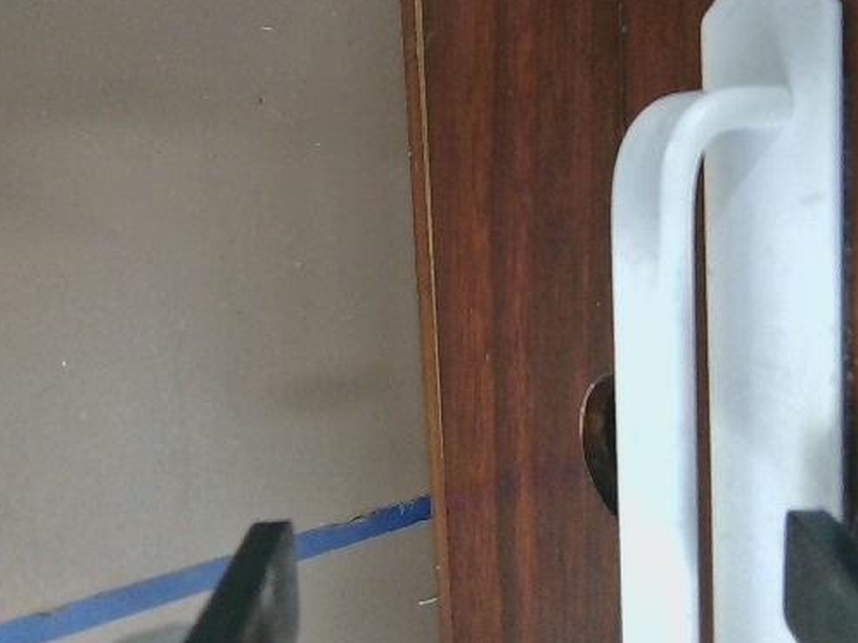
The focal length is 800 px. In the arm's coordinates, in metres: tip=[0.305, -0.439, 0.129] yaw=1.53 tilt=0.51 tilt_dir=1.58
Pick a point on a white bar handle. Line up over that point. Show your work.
White bar handle: pixel (663, 374)
Going straight down, the gripper lands at: (536, 532)
Offset right in the picture ≈ 0.004 m
Offset up in the picture ≈ 0.038 m
Picture right, in the arm's axes = (cos(yaw), sin(yaw)) = (cos(1.53), sin(1.53)) = (0.041, 0.999)
Picture up, in the arm's axes = (-sin(yaw), cos(yaw)) = (-0.999, 0.041)
Move = offset right × picture right + offset up × picture up = 0.004 × (0.041, 0.999) + 0.038 × (-0.999, 0.041) = (-0.038, 0.006) m
New position = tip + move = (0.305, -0.439) + (-0.038, 0.006) = (0.267, -0.433) m
Distance to move = √((-0.038)² + 0.006²) = 0.038 m
Lined up before moving (within 0.02 m)? 0.038 ≥ 0.02, so no
